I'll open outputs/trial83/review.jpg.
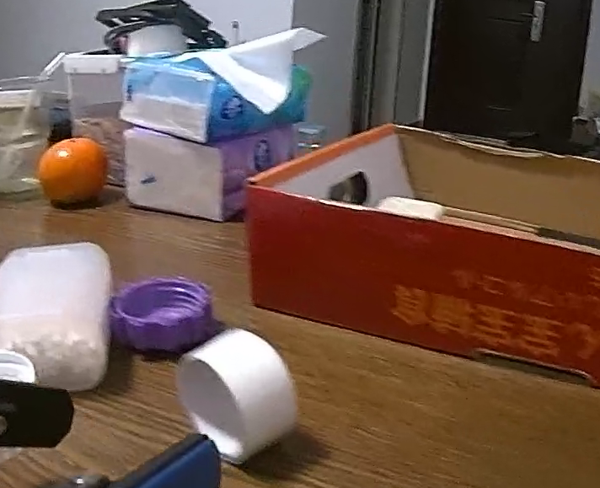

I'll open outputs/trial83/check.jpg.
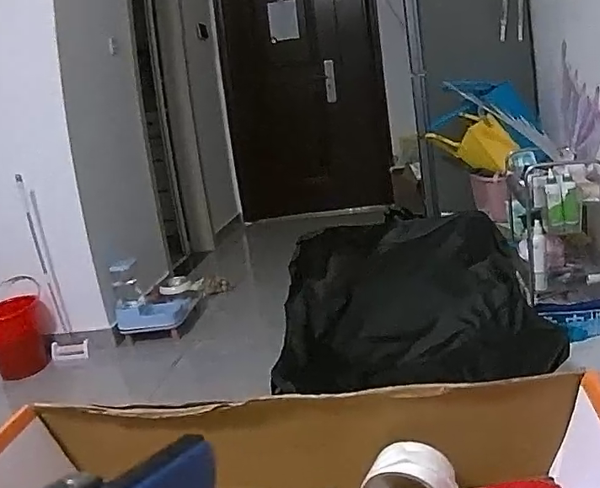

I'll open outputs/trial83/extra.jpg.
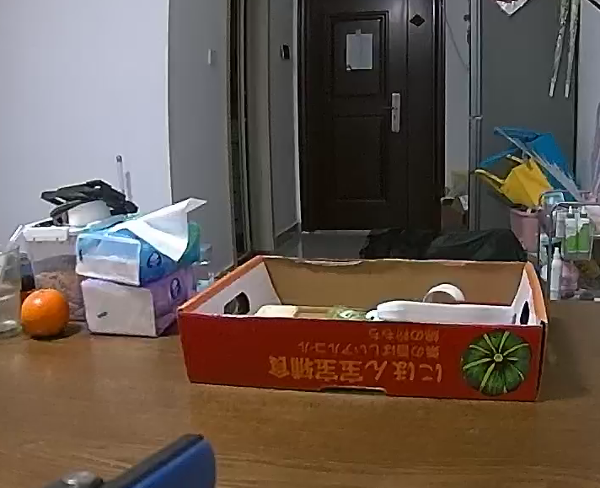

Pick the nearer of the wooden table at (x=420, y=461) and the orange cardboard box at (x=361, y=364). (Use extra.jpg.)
the wooden table
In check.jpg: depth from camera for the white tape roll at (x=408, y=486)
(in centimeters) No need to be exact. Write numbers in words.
thirty centimetres
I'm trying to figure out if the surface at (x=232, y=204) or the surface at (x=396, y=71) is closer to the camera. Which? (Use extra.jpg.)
the surface at (x=232, y=204)
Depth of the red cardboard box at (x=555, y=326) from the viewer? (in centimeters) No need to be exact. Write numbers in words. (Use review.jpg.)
twenty-seven centimetres
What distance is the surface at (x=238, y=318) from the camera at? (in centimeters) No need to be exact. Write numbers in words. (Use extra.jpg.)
fifty-four centimetres
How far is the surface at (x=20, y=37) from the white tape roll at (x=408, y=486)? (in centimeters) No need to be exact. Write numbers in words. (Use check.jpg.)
two hundred sixty-five centimetres
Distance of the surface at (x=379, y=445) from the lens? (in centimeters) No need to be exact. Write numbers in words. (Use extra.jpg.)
forty-five centimetres
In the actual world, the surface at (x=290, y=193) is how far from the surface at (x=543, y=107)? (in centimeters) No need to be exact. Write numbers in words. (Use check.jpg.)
two hundred forty-four centimetres
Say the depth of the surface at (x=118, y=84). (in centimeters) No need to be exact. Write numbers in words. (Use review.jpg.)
fifty-four centimetres
